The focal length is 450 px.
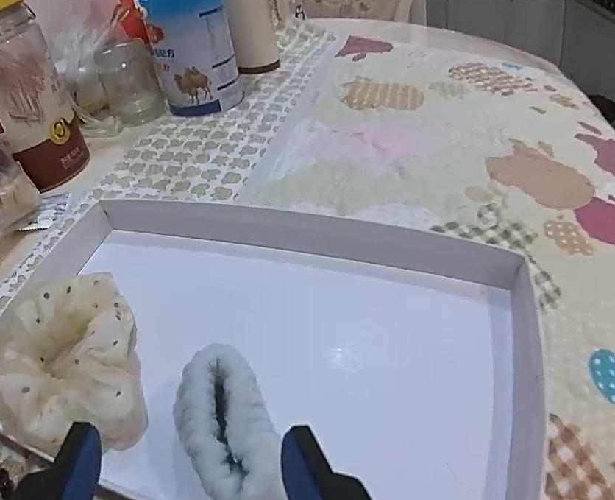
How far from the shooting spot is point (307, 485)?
0.308 feet

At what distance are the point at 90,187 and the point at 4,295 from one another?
6.33 inches

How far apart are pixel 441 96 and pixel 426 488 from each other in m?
0.486

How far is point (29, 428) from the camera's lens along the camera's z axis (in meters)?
0.182

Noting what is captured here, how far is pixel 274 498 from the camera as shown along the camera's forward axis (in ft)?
0.574

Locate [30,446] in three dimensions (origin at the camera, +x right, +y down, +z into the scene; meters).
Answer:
(-0.137, 0.099, 0.181)

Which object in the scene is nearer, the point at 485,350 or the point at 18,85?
the point at 485,350

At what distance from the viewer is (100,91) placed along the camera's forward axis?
1.743 ft

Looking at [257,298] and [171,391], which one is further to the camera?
[257,298]

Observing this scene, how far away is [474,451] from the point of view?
0.708 ft

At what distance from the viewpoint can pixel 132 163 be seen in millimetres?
457

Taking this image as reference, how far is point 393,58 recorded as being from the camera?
67.1cm

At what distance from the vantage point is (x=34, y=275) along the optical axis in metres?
0.283

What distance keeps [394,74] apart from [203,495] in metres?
0.586

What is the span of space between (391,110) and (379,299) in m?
0.300

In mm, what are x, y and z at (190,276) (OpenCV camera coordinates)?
(-85, 19, 318)

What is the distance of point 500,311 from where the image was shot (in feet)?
0.942

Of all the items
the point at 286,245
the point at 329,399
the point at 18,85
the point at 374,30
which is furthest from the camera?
the point at 374,30

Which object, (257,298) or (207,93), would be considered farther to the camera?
(207,93)

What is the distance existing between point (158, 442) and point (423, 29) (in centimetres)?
89.5

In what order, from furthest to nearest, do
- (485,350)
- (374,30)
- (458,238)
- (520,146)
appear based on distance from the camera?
(374,30)
(520,146)
(458,238)
(485,350)

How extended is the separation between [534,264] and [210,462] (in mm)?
276

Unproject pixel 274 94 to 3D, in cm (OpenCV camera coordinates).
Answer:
(-3.4, -20.1, 56.2)
